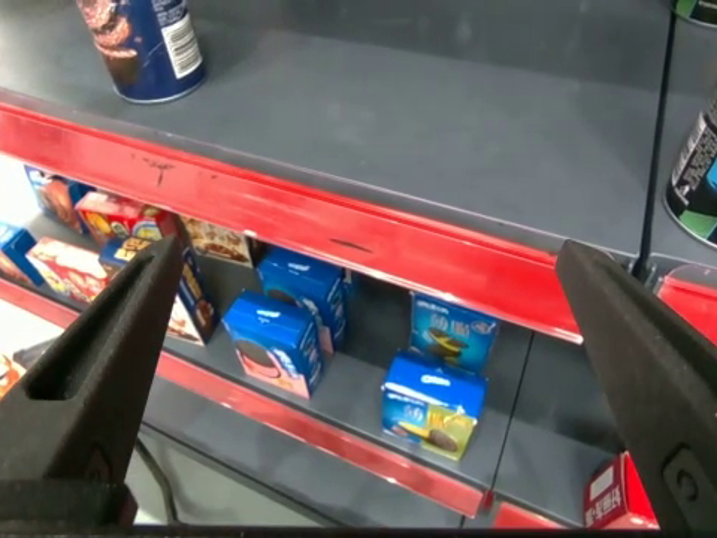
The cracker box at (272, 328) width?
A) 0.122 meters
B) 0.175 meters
A
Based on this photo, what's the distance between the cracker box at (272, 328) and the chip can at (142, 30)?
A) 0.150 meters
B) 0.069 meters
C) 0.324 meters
C
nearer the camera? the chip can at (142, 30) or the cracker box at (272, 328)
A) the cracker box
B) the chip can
B
